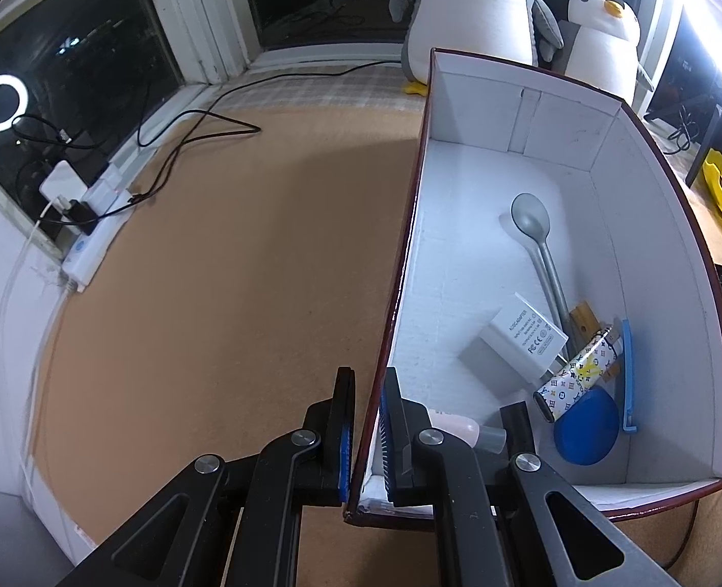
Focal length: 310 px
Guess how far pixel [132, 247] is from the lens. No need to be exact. Approximately 26 cm.
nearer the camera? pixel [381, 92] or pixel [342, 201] Pixel [342, 201].
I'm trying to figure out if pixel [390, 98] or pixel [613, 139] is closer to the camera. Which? Pixel [613, 139].
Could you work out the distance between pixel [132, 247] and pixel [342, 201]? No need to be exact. Approximately 23 cm.
